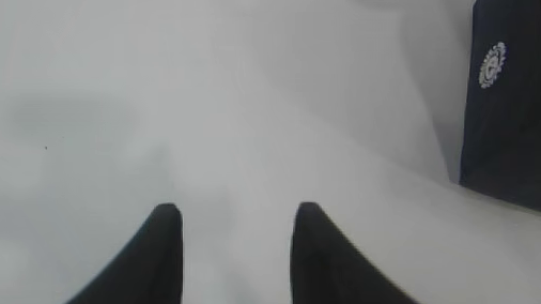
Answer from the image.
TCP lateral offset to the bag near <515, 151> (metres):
right: 0.157
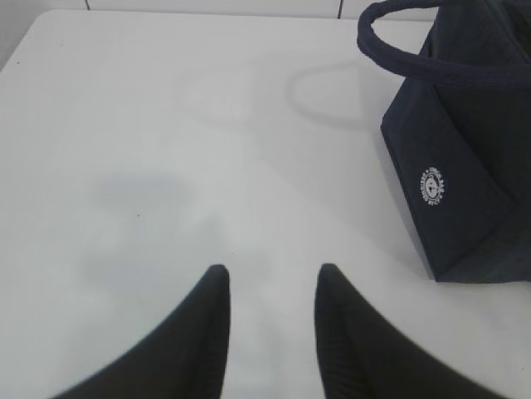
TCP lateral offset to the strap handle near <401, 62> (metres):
right: 0.073
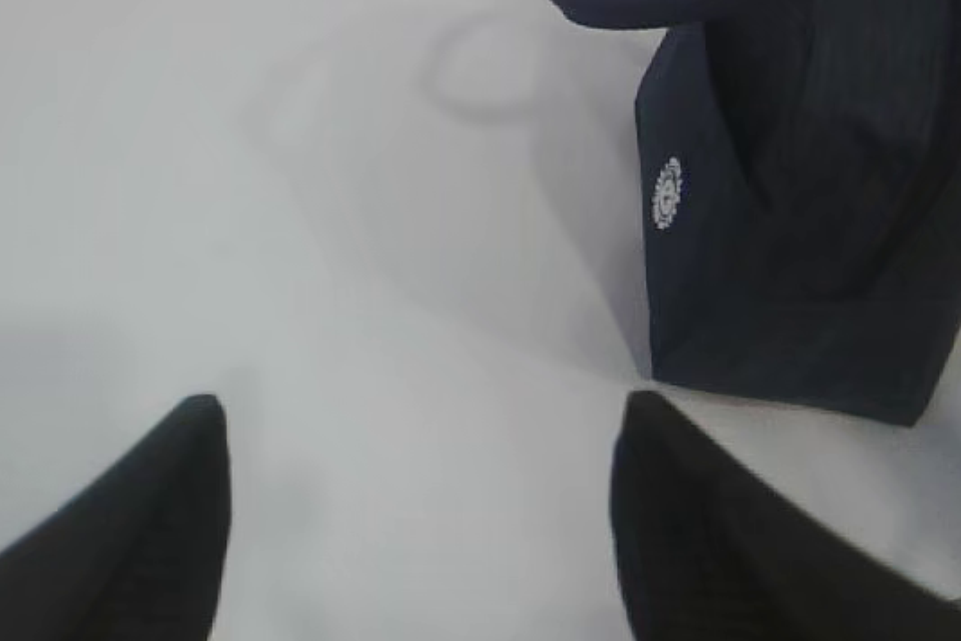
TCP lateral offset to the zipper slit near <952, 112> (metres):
right: 0.146
